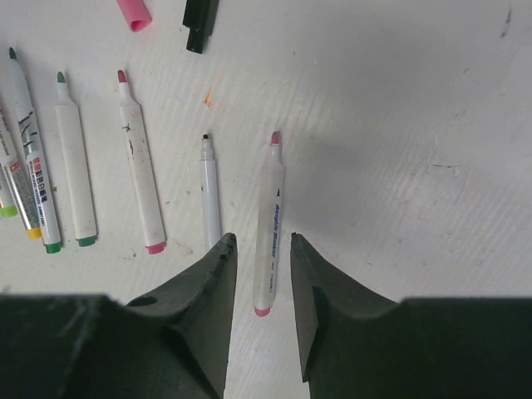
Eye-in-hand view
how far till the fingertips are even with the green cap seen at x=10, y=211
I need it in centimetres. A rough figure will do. Roughly 6 cm.
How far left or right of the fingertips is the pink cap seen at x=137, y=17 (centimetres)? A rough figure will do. About 7 cm left, I think.
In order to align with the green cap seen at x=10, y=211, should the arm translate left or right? Left, as far as I can tell.
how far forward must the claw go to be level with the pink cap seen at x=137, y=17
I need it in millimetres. 106 mm or so.
